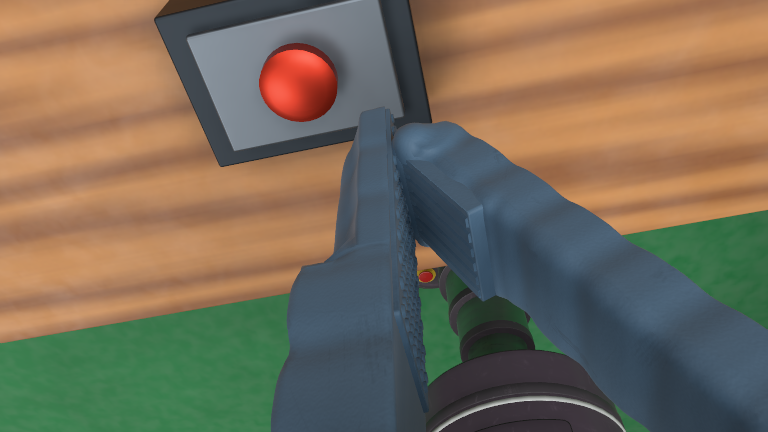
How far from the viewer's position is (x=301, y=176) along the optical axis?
17.40 inches

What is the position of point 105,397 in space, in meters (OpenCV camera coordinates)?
(-0.916, 0.597, 2.007)

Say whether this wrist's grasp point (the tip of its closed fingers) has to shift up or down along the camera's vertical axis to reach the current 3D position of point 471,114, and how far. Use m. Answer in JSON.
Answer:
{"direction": "up", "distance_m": 0.048}

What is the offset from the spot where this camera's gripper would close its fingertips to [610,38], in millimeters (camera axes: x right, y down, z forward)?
(136, -90, 181)

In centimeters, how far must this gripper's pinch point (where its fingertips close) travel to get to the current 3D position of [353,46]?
15.8

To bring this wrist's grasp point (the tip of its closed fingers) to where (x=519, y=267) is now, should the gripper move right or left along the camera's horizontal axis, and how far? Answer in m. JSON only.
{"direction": "right", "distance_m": 0.026}

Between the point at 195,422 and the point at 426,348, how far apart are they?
86.0 cm

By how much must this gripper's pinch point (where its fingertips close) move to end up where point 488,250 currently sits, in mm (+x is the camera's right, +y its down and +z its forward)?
(20, 30, -50)

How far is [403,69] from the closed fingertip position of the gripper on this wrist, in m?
0.166

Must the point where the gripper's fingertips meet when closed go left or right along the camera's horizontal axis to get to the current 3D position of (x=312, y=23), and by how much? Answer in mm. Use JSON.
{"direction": "left", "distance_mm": 45}

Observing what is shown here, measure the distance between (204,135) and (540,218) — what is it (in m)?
0.331

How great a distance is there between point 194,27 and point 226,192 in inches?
5.56

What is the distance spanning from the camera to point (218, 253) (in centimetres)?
48.4

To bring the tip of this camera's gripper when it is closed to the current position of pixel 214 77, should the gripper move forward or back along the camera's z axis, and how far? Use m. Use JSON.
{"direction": "forward", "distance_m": 0.148}

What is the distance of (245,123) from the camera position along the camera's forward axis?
36.8cm

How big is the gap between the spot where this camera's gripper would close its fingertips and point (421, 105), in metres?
0.174

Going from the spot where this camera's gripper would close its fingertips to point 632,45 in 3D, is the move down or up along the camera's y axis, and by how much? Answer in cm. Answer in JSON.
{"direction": "up", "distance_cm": 8.7}

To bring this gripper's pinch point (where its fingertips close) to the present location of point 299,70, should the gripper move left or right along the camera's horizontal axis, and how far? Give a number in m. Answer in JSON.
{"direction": "left", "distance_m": 0.052}

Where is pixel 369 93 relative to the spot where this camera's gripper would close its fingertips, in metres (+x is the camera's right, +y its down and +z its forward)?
(-0.015, -0.051, 0.155)

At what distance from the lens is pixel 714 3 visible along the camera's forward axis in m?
0.372
